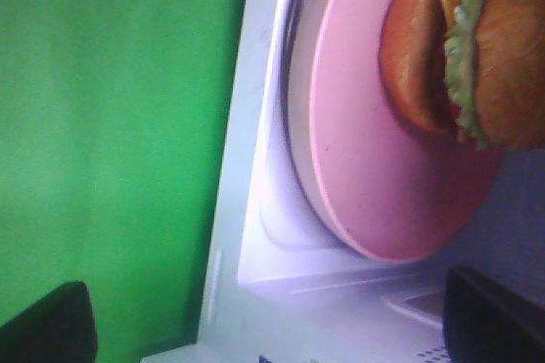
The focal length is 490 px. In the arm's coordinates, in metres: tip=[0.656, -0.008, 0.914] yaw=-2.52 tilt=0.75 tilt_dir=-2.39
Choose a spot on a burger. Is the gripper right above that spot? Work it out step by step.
Burger: at (483, 52)
Going straight down, the gripper lands at: (45, 187)
Offset right in the image ≈ 0.172 m
Offset up in the image ≈ 0.060 m
Image right, in the arm's axes = (cos(yaw), sin(yaw)) = (cos(-2.52), sin(-2.52)) = (-0.813, -0.582)
Image up, in the arm's axes = (-sin(yaw), cos(yaw)) = (0.582, -0.813)
Move = offset right × image right + offset up × image up = 0.172 × (-0.813, -0.582) + 0.060 × (0.582, -0.813) = (-0.105, -0.149) m
Goal = tip + move = (0.656, -0.008) + (-0.105, -0.149) = (0.551, -0.157) m
Length of the move = √((-0.105)² + (-0.149)²) = 0.182 m
Lined up (within 0.02 m)? 0.182 ≥ 0.02, so no
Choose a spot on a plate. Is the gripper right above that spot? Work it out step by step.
Plate: at (370, 150)
Going straight down, the gripper lands at: (45, 187)
Offset right in the image ≈ 0.169 m
Offset up in the image ≈ 0.002 m
Image right, in the arm's axes = (cos(yaw), sin(yaw)) = (cos(-2.52), sin(-2.52)) = (-0.813, -0.582)
Image up, in the arm's axes = (-sin(yaw), cos(yaw)) = (0.582, -0.813)
Move = offset right × image right + offset up × image up = 0.169 × (-0.813, -0.582) + 0.002 × (0.582, -0.813) = (-0.136, -0.100) m
Goal = tip + move = (0.656, -0.008) + (-0.136, -0.100) = (0.520, -0.108) m
Length of the move = √((-0.136)² + (-0.100)²) = 0.169 m
Lined up (within 0.02 m)? 0.169 ≥ 0.02, so no
